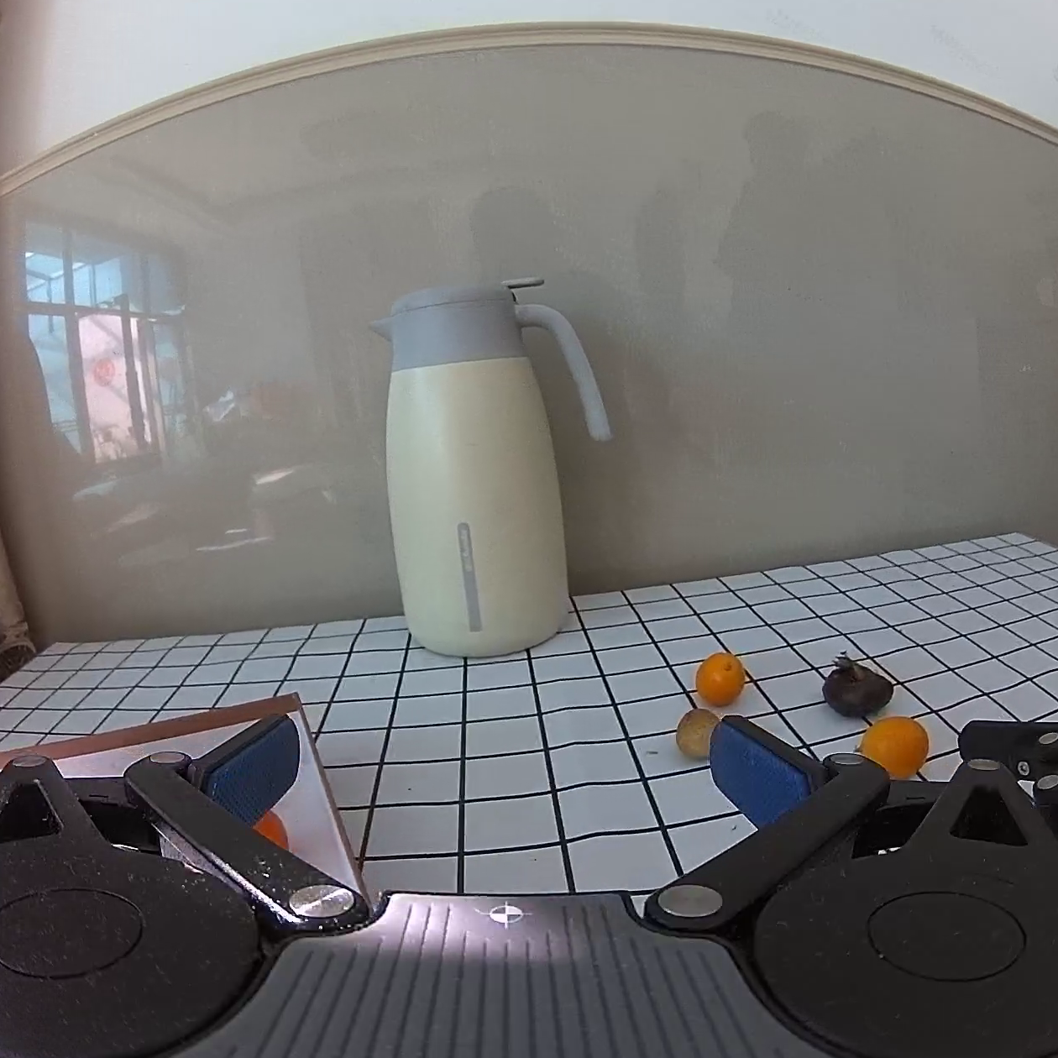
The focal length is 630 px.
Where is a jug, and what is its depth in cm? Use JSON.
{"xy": [472, 479], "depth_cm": 43.5}
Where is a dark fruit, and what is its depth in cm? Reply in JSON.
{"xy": [854, 692], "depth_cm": 32.3}
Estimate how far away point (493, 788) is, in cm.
31.8
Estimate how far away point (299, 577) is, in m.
0.595
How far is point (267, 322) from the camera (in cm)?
52.8
